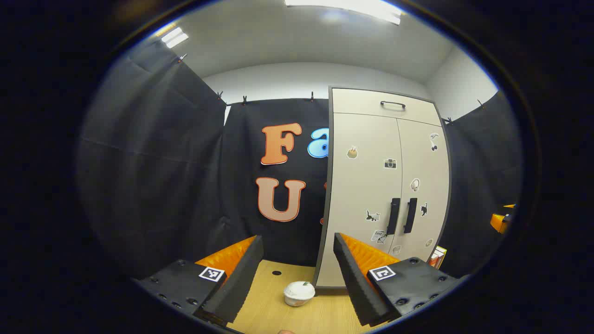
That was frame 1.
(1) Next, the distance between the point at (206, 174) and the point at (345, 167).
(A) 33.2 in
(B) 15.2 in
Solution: (A)
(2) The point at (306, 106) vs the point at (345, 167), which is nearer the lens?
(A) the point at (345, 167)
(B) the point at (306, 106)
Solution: (A)
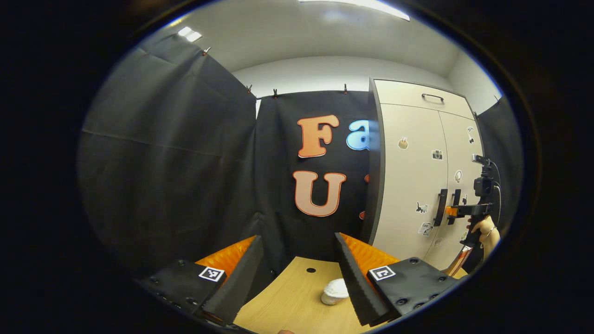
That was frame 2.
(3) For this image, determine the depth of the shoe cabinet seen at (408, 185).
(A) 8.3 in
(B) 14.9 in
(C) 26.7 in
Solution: (B)
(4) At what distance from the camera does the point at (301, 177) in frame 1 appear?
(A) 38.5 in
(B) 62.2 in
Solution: (A)
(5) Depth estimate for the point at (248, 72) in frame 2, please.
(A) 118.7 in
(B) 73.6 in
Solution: (B)
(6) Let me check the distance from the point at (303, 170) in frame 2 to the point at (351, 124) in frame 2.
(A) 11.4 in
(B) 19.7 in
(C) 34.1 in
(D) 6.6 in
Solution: (B)
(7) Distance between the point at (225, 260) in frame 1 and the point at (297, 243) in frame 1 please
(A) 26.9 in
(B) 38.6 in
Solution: (B)
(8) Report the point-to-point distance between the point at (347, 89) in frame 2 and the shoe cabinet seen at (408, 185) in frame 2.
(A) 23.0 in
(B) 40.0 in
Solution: (B)
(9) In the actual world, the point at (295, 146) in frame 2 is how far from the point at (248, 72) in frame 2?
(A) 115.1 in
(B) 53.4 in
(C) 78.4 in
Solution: (C)
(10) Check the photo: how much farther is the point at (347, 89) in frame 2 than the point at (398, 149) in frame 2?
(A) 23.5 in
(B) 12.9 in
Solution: (A)
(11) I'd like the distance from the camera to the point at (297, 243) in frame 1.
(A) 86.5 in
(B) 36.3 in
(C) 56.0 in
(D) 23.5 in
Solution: (B)
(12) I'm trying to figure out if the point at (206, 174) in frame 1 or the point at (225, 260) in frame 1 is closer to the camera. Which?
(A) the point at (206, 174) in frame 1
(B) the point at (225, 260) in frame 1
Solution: (B)
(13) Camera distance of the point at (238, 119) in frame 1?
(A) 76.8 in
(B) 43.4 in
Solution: (B)
